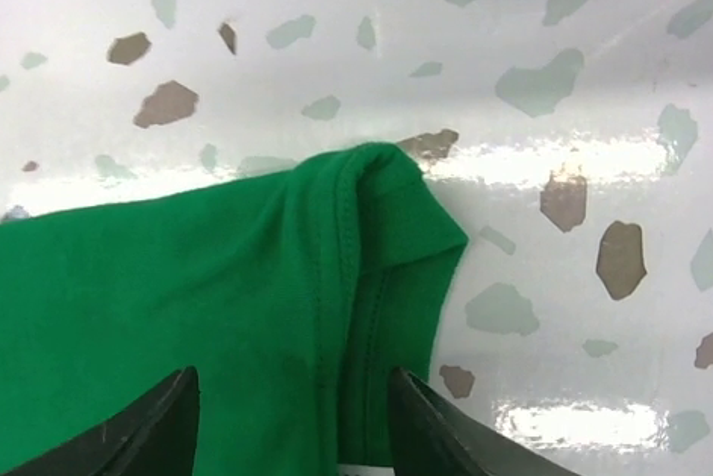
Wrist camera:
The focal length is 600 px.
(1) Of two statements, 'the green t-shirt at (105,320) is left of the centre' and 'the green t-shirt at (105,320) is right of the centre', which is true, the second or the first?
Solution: the first
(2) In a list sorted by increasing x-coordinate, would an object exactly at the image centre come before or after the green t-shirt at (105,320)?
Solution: after
